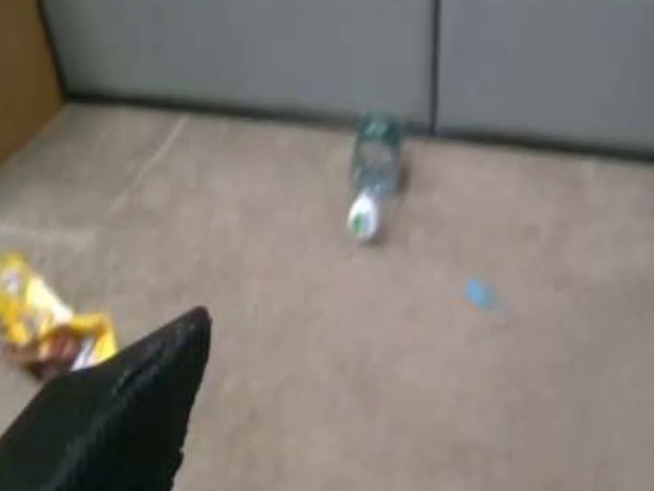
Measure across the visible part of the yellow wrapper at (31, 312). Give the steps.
Actual size ≈ 7.3 cm
Edge pixels: (6, 349), (50, 286)
Size in the image = √((50 - 6)² + (349 - 286)²) = 77 px
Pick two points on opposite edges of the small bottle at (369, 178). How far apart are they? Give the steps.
Actual size ≈ 6.6 cm
Edge pixels: (351, 177), (401, 182)
Size in the image = √((401 - 351)² + (182 - 177)²) = 50 px
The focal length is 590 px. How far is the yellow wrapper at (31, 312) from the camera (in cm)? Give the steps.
Distance from the camera = focal length × actual size / size in the image = 590 × 7.3 / 77 = 55.9 cm
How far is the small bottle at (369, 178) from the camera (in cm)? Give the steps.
Distance from the camera = focal length × actual size / size in the image = 590 × 6.6 / 50 = 77.9 cm
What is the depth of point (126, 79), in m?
0.888
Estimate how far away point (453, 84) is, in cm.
82.6
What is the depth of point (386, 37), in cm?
80.8
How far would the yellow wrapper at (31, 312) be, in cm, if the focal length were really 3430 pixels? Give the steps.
Distance from the camera = focal length × actual size / size in the image = 3430 × 7.3 / 77 = 325.2 cm
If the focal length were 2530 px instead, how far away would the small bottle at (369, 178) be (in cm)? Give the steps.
Distance from the camera = focal length × actual size / size in the image = 2530 × 6.6 / 50 = 334.0 cm
